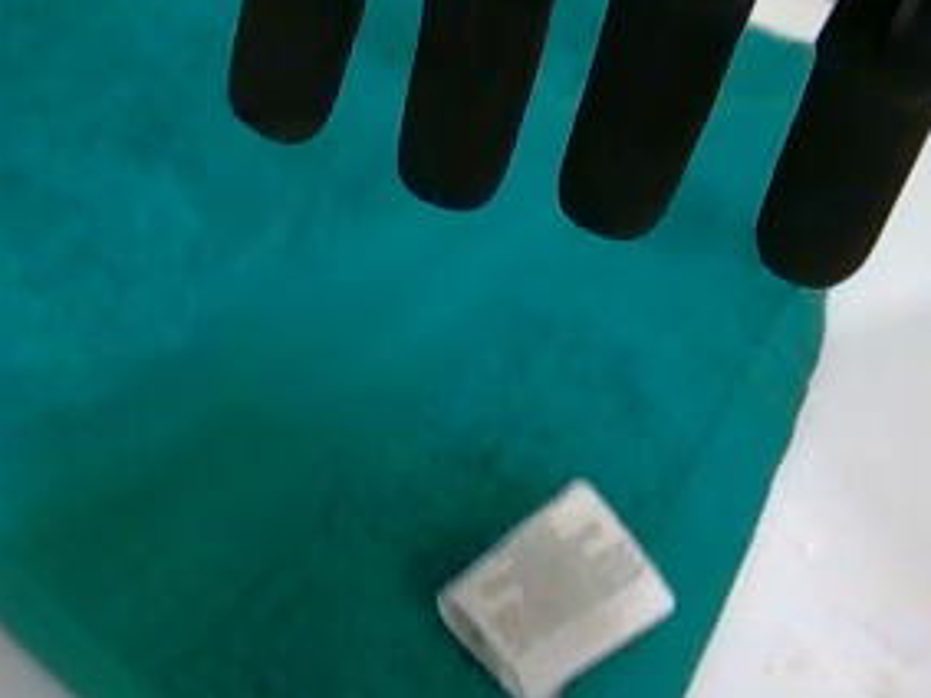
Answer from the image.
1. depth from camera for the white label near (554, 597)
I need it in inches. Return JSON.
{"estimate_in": 8.3}
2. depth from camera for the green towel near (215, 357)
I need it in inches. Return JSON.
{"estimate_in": 8.8}
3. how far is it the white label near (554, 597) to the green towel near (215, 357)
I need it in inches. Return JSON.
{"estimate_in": 2.7}
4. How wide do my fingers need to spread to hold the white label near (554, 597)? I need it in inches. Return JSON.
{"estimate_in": 1.0}
